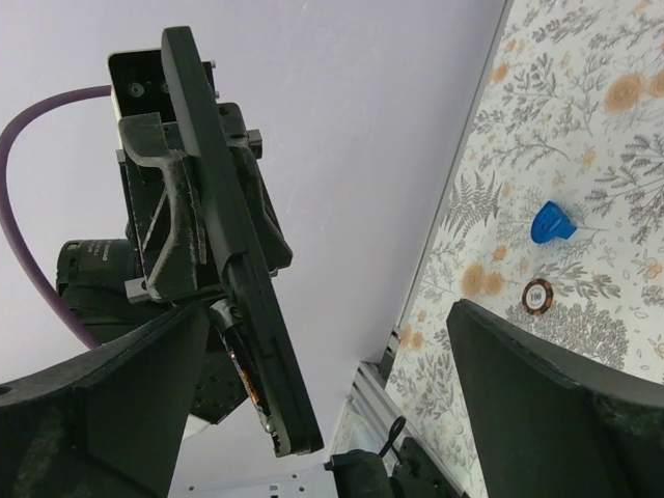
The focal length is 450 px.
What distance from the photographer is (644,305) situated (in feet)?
1.228

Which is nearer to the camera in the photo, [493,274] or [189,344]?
[189,344]

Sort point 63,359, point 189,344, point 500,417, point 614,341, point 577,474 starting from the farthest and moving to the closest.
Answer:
point 63,359
point 614,341
point 189,344
point 500,417
point 577,474

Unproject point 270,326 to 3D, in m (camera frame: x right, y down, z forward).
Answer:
(-0.017, 0.021, 0.120)

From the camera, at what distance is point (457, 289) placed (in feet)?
2.013

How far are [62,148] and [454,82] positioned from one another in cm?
61.3

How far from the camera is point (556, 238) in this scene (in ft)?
1.563

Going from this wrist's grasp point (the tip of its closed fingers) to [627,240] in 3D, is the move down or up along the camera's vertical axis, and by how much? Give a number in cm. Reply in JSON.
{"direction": "up", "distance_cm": 2.8}

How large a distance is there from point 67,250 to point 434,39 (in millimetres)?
657

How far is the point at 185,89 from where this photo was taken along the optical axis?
0.490 feet

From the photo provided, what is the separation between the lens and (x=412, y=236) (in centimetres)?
79.8

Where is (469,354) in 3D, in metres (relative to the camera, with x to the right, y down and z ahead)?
(0.040, 0.030, 0.129)

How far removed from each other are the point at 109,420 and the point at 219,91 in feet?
2.088

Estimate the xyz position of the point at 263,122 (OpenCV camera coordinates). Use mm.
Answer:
(-105, -191, 681)

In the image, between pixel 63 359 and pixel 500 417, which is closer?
pixel 500 417

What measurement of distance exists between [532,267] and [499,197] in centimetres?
11.8

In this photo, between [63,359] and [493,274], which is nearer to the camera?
[493,274]

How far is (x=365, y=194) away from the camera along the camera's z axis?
0.756 m

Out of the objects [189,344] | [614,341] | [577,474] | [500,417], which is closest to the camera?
[577,474]

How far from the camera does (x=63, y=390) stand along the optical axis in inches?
2.90

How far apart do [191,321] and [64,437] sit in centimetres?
6.3

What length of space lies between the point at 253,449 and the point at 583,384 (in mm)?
816

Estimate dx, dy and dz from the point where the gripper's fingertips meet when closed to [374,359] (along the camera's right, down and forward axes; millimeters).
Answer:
(78, 182, 672)

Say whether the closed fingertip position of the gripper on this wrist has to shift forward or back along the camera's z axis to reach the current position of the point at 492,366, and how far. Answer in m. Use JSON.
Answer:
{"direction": "back", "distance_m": 0.038}

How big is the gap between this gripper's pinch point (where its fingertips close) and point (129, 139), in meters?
0.137

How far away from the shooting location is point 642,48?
43.6 cm

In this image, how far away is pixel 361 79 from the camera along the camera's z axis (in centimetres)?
71.1
